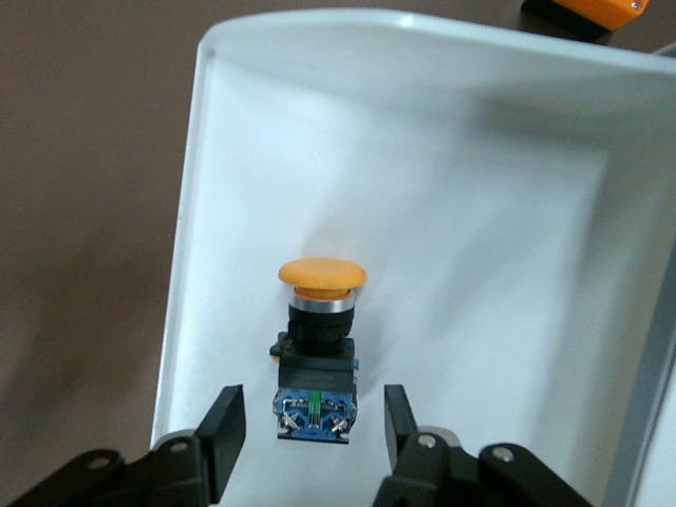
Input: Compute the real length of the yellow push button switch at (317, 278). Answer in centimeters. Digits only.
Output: 5
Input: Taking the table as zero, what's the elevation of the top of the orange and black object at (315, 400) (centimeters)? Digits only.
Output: 21
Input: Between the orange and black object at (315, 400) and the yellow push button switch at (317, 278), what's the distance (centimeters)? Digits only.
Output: 7
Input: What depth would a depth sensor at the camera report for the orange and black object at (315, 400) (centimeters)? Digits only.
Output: 22
